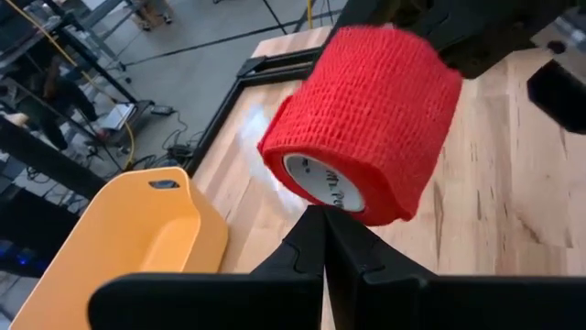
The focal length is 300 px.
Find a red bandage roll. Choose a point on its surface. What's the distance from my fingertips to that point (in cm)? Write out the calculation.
Where the fingertips would meet: at (322, 220), depth ≈ 11.0 cm
Red bandage roll: at (351, 143), depth ≈ 8.2 cm
Forward = object depth − fingertip depth = 8.2 − 11.0 = -2.8 cm
Right of the fingertips ≈ 0.5 cm
Down from the fingertips ≈ -2.6 cm
Straight-line distance = √(forward² + right² + down²) = √((-2.8)² + 0.5² + (-2.6)²) = 3.9 cm
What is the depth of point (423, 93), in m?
0.093
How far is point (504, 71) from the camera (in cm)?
41.3
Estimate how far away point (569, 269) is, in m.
0.261
